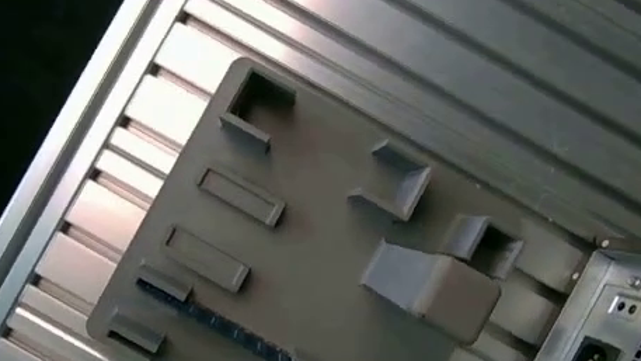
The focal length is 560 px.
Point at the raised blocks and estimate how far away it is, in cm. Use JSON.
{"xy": [429, 281], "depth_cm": 22.5}
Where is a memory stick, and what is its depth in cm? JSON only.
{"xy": [225, 323], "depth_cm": 34.9}
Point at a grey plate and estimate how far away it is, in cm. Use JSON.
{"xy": [307, 253], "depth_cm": 36.0}
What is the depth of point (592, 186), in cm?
37.0
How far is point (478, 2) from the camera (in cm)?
37.0
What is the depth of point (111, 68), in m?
0.37
